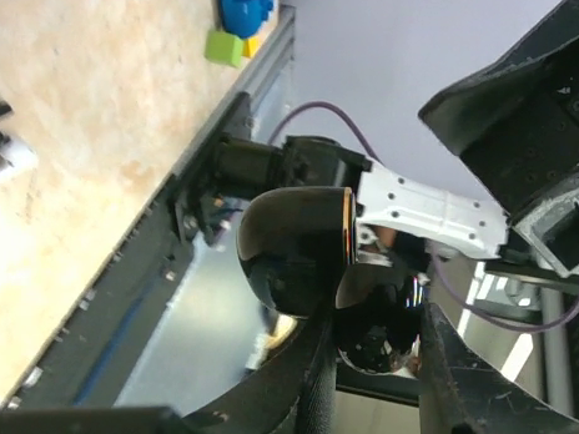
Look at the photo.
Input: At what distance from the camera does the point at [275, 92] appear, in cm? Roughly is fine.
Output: 76
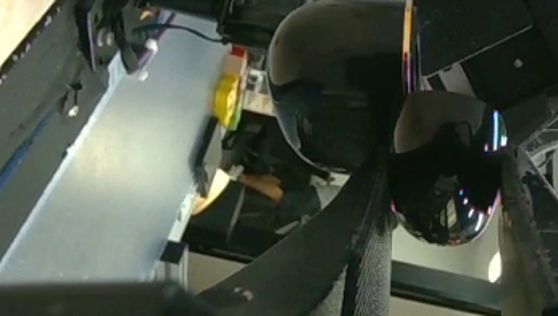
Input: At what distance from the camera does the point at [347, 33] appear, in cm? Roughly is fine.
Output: 13
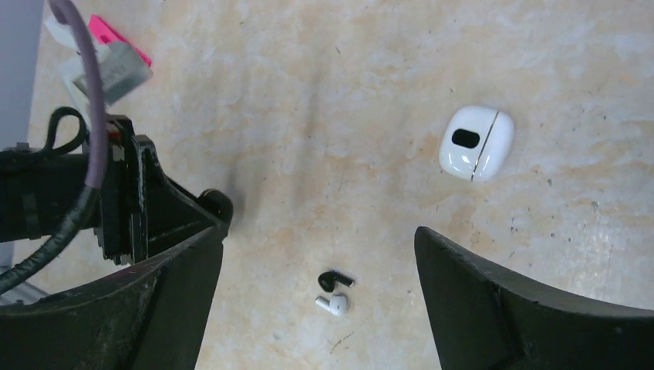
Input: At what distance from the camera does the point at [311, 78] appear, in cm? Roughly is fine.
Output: 32
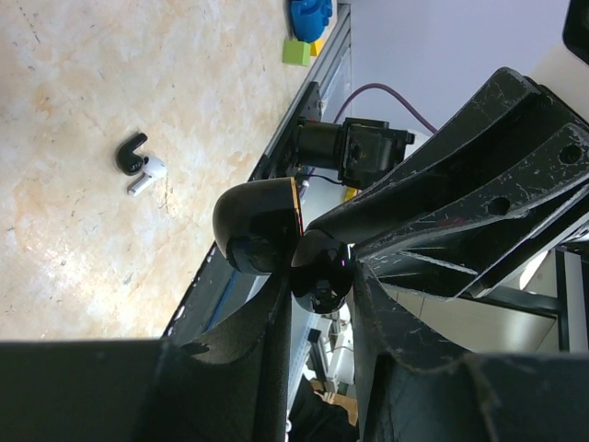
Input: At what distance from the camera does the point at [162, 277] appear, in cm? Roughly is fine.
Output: 33
